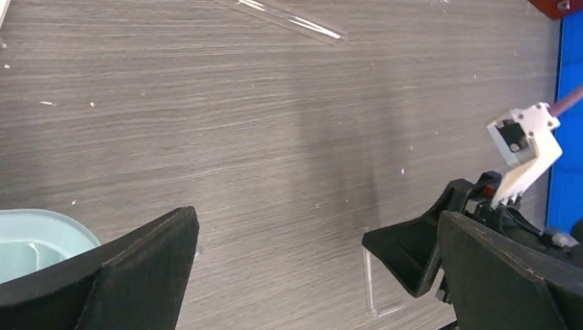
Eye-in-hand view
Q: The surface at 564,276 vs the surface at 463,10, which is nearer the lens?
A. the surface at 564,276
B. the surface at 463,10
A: A
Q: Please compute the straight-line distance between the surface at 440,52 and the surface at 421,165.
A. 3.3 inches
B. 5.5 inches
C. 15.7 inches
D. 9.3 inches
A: B
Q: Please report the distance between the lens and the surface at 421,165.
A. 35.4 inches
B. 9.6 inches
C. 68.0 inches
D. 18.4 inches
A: D
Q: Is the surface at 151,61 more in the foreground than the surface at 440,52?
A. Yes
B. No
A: A
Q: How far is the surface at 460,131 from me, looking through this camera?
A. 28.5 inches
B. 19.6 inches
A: B
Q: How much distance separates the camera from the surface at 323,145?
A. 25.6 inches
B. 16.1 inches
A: B
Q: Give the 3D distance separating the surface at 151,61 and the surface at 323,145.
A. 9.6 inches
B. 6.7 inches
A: B
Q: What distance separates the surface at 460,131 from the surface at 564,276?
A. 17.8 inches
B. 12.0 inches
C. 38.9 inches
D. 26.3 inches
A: A
